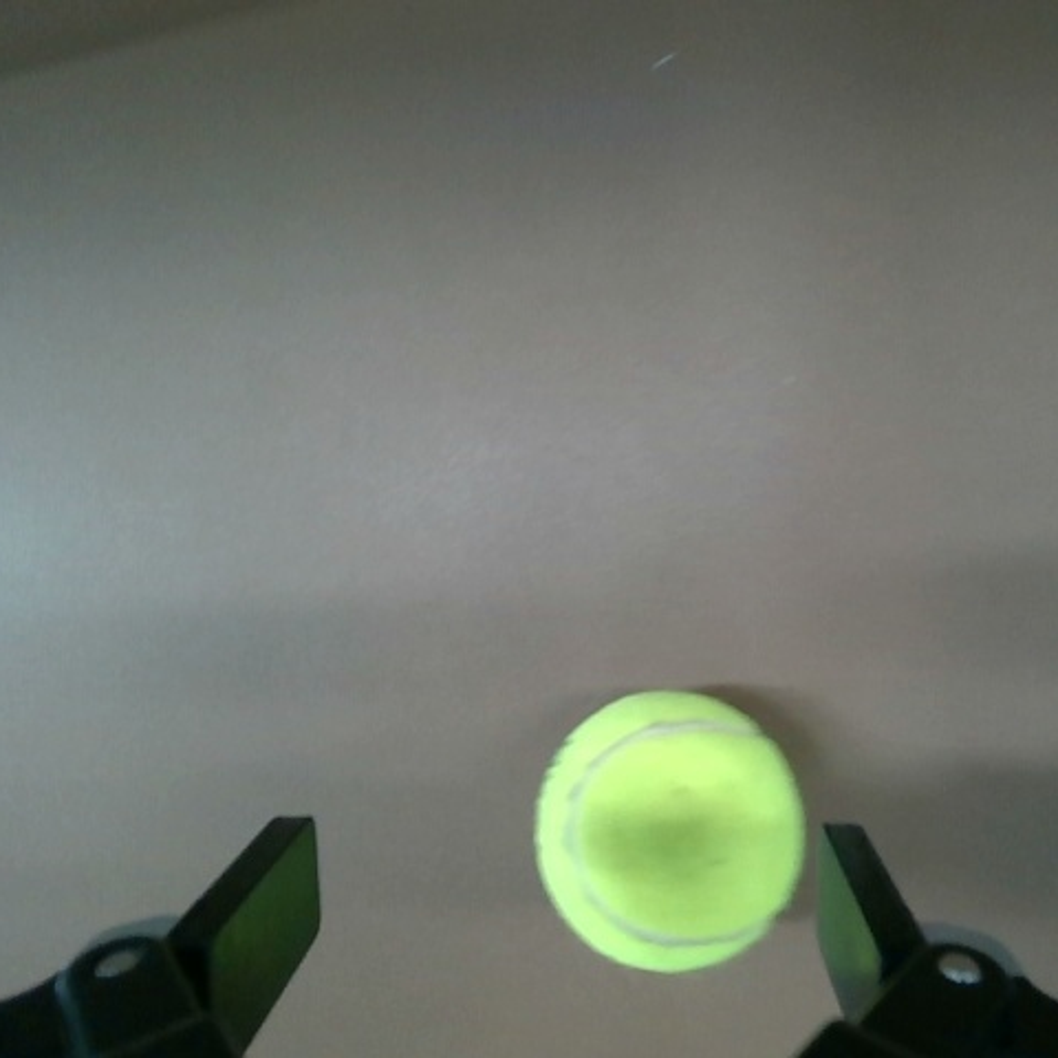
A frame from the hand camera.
1. Estimate the distance between the camera and the ball. I need it in centimeters. Format: JSON
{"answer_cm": 20.6}
2. Width of the ball please. I need it in centimeters. Format: JSON
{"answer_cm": 7.0}
